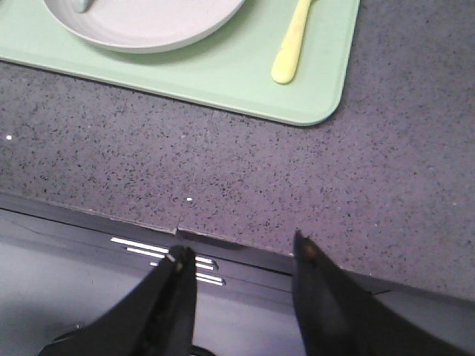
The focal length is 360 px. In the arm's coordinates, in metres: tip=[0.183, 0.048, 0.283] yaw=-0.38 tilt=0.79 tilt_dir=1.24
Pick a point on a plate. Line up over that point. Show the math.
Plate: at (132, 26)
Spot straight below the gripper: (261, 330)
Gap right in the picture ~ -0.117 m
Gap up in the picture ~ 0.274 m
Picture right, in the arm's axes = (cos(yaw), sin(yaw)) = (cos(-0.38), sin(-0.38)) = (0.929, -0.371)
Picture up, in the arm's axes = (-sin(yaw), cos(yaw)) = (0.371, 0.929)
Move = gap right * picture right + gap up * picture up = -0.117 * (0.929, -0.371) + 0.274 * (0.371, 0.929) = (-0.007, 0.298) m
Target = tip + move = (0.183, 0.048) + (-0.007, 0.298) = (0.176, 0.346) m
Length of the move = sqrt((-0.007)**2 + 0.298**2) = 0.298 m
Lined up already (within 0.02 m)? 0.298 >= 0.02, so no
